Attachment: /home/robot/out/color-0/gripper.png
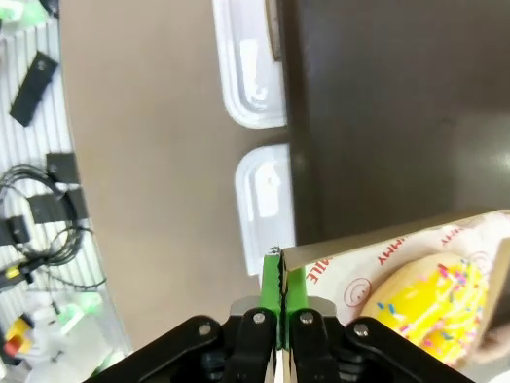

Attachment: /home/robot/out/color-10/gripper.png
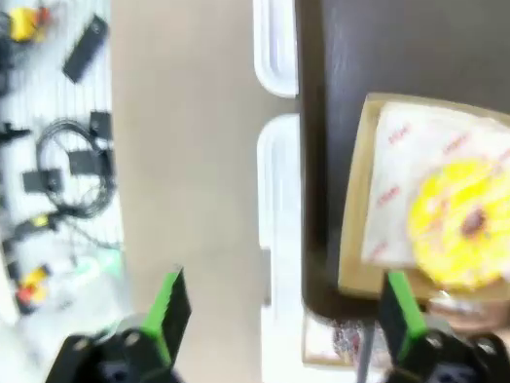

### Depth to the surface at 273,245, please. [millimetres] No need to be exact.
482

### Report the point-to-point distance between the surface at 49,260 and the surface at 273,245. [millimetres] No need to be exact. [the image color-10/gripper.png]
667

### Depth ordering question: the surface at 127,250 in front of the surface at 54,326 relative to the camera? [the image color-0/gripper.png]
Yes.

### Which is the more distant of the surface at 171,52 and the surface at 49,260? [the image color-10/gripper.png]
surface at 49,260

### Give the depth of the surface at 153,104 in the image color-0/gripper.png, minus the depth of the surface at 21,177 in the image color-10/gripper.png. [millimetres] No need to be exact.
-314

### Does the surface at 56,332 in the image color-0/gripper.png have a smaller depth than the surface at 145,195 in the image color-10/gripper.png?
No.

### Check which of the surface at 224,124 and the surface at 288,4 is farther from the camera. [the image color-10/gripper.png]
surface at 224,124

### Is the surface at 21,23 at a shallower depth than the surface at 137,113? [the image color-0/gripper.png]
No.

